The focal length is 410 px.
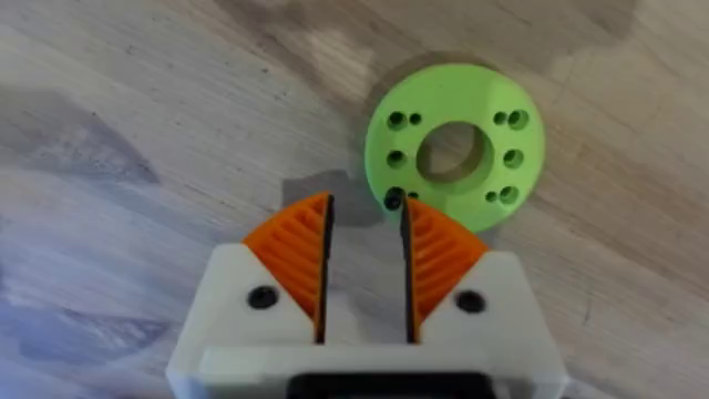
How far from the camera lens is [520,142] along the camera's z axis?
0.199m

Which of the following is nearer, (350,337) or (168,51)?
(168,51)

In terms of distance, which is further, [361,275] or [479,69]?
[361,275]

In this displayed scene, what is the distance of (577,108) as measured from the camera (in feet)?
0.701

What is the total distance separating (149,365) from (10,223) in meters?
0.120

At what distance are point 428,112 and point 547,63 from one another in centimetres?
7.0

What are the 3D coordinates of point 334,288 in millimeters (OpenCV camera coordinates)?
(-15, 58, 249)

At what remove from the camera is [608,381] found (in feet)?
0.900

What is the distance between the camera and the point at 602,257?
0.243 metres

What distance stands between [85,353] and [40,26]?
0.653ft

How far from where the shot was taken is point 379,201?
0.690 ft

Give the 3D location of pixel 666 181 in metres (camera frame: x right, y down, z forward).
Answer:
(0.172, -0.007, 0.227)

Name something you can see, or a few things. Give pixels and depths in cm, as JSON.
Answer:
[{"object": "small dark screw", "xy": [394, 200], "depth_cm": 21.3}]

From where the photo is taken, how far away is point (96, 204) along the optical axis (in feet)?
0.754

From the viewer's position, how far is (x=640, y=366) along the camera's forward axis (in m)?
0.270

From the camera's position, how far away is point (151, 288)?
0.815 feet

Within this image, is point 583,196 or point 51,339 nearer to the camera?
point 583,196

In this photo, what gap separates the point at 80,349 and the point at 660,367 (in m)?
0.383
